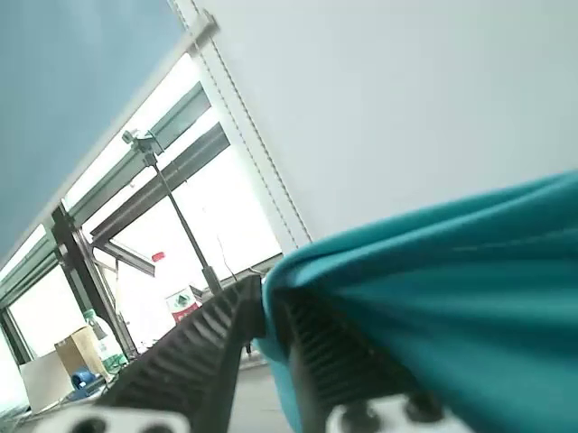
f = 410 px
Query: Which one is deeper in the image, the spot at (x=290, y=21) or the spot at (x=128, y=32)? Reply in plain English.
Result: Of the spot at (x=128, y=32) and the spot at (x=290, y=21), the more remote from the camera is the spot at (x=128, y=32).
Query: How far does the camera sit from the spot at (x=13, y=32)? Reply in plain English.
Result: The camera depth at the spot at (x=13, y=32) is 1.123 metres.
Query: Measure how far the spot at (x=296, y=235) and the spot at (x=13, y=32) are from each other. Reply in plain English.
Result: The segment joining the spot at (x=296, y=235) and the spot at (x=13, y=32) has a length of 1.006 metres.
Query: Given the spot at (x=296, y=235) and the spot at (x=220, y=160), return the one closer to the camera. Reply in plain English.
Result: From the camera's viewpoint, the closer of the spot at (x=296, y=235) and the spot at (x=220, y=160) is the spot at (x=296, y=235).
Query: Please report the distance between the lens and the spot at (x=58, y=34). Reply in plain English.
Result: The estimated depth of the spot at (x=58, y=34) from the camera is 1.033 metres.
